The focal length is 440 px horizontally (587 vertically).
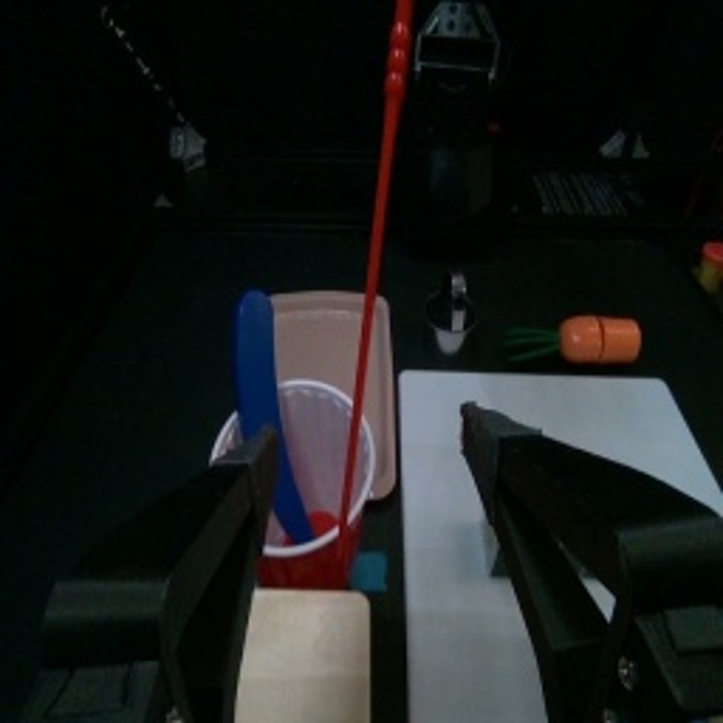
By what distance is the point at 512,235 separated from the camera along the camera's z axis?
58.2 cm

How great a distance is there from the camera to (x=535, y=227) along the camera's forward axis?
583 mm

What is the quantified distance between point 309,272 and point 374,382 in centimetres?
16.2

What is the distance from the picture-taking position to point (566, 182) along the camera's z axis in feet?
2.165

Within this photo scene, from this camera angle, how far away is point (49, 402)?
0.411 metres

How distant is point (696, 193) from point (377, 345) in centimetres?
57.1

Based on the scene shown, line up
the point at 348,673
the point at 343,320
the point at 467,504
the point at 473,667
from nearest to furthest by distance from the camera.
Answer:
the point at 348,673 < the point at 473,667 < the point at 467,504 < the point at 343,320

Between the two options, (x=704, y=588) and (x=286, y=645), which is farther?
(x=286, y=645)

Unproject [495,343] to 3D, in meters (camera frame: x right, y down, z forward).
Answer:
(0.141, -0.018, 0.467)

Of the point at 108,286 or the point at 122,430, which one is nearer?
the point at 122,430

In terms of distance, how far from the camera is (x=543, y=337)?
448 millimetres

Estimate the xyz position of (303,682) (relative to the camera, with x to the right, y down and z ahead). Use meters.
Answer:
(-0.025, 0.103, 0.191)

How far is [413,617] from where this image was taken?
0.999 feet

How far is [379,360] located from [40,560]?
310 mm

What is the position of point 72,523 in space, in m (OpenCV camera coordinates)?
(-0.232, 0.095, 0.351)

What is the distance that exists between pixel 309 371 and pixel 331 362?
0.024m

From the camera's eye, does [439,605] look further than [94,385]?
No

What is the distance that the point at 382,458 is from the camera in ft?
1.245

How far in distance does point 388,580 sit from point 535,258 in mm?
376

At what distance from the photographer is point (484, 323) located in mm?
484

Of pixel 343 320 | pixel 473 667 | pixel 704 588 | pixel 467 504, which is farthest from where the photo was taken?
pixel 343 320

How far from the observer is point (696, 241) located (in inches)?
22.89

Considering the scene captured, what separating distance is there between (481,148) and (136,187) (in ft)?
1.460
